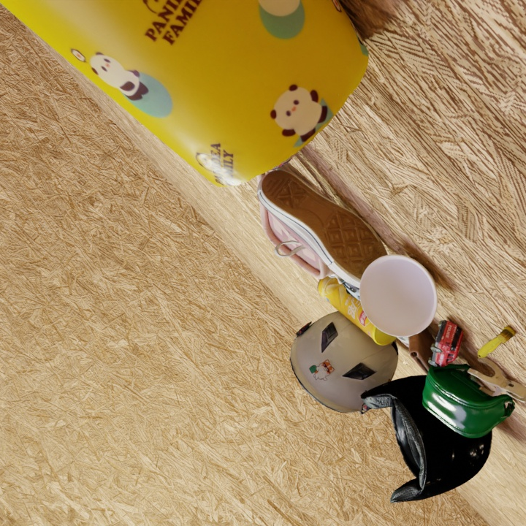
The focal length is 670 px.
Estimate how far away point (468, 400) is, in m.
1.07
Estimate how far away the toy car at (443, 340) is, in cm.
106.8
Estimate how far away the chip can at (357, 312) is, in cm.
137.2
